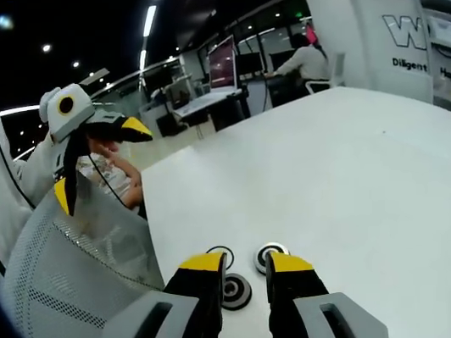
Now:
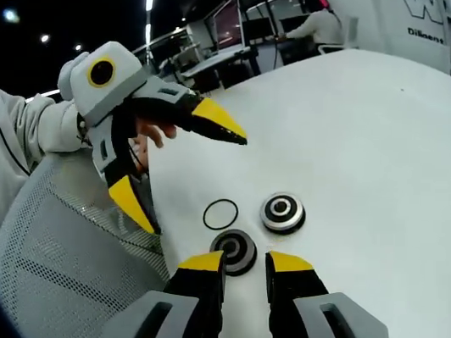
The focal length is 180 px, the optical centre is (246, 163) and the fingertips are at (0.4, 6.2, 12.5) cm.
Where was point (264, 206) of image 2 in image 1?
[256, 254]
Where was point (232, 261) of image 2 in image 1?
[231, 299]
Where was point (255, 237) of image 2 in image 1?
[250, 280]
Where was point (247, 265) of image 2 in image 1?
[244, 302]
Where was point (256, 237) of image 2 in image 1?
[251, 280]
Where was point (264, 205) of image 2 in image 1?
[256, 253]
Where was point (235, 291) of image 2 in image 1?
[232, 327]
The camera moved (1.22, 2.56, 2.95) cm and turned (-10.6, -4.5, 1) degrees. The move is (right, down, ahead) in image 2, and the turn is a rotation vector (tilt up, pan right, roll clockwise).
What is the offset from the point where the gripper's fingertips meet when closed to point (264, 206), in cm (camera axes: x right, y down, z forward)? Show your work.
Match in image 1: (256, 254)
Lens distortion: too large to triangulate
Depth: about 17.4 cm
Right of the camera = (x - centre x) * depth / focal length = (264 - 246) * 17.4 / 180 = 1.7 cm
Down from the camera = (y - centre y) * depth / focal length = (206 - 163) * 17.4 / 180 = 4.2 cm
From the fingertips = (right, down, depth) - fingertips = (1.7, 4.2, 17.4) - (0.4, 6.2, 12.5) = (1.3, -2.0, 4.9) cm
If I closed now, would that point be between the fingertips? no
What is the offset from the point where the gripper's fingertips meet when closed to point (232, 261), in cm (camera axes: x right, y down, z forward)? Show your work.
Match in image 1: (231, 299)
Lens distortion: too large to triangulate
Depth: about 13.8 cm
Right of the camera: about -1.2 cm
Down from the camera: about 8.4 cm
From the fingertips = (right, down, depth) - fingertips = (-1.2, 8.4, 13.8) - (0.4, 6.2, 12.5) = (-1.6, 2.2, 1.3) cm
If I closed now, would that point be between the fingertips? no
